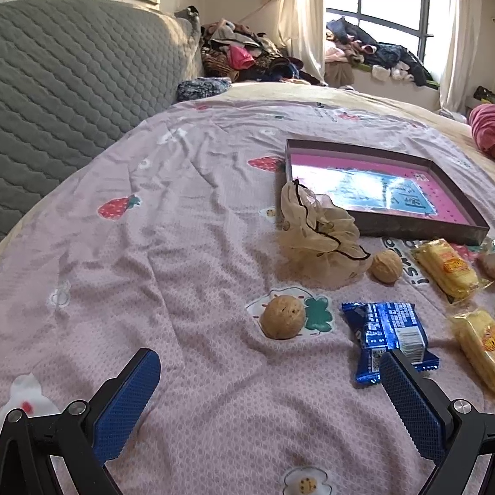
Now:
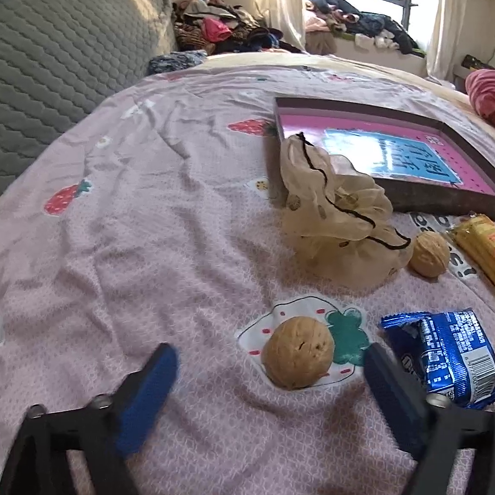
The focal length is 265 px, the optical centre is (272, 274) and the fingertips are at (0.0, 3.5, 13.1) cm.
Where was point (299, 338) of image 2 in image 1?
[282, 305]
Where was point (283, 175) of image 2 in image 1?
[282, 207]
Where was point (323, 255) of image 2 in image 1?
[305, 261]
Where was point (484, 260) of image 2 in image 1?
[436, 272]
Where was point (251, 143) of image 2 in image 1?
[265, 178]
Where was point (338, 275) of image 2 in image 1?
[314, 275]
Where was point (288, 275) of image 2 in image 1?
[282, 273]
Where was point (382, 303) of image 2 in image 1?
[344, 295]
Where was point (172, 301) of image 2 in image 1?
[206, 282]
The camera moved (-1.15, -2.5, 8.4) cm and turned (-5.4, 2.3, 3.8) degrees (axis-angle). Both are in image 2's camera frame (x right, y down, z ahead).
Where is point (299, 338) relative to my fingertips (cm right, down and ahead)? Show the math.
Match in image 1: (282, 305)
Lens distortion: small
Without the rotation = (282, 305) rotated by (5.4, -2.3, -3.8) degrees = (273, 280)
Shift in y = 280 - 338 = -58 px
Pixels from centre = 280 - 274 = 6 px
Depth = (focal length * move down - pixels from centre * move ahead) / shift = (265 * (-2.5) - 6 * 8.4) / (-58) = (-662.5 - 50.4) / (-58) = -712.9 / (-58) = 12.3 cm
Right of the camera = (x - centre x) * depth / focal length = (299 - 272) * 12.3 / 265 = 1.3 cm
Down from the camera = (y - centre y) * depth / focal length = (338 - 274) * 12.3 / 265 = 3.0 cm
Offset = (right, down, depth) - fingertips = (1.3, 3.0, 12.3) - (0.0, 3.5, 13.1) = (1.3, -0.5, -0.8) cm
If I closed now, would that point be between the fingertips? yes
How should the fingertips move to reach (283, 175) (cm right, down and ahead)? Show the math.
Match in image 1: (282, 207)
Lens distortion: small
Without the rotation = (282, 207) rotated by (5.4, -2.3, -3.8) degrees = (266, 180)
Shift in x = 266 - 283 = -17 px
Pixels from centre = 266 - 272 = -6 px
Depth = (focal length * move right - pixels from centre * move ahead) / shift = (265 * (-1.15) - (-6) * 8.4) / (-17) = (-304.75 - (-50.4)) / (-17) = -254.35 / (-17) = 15.0 cm
Right of the camera: about 0.7 cm
Down from the camera: about -5.9 cm
Offset = (right, down, depth) - fingertips = (0.7, -5.9, 15.0) - (0.0, 3.5, 13.1) = (0.7, -9.4, 1.9) cm
If I closed now, would that point be between the fingertips? no
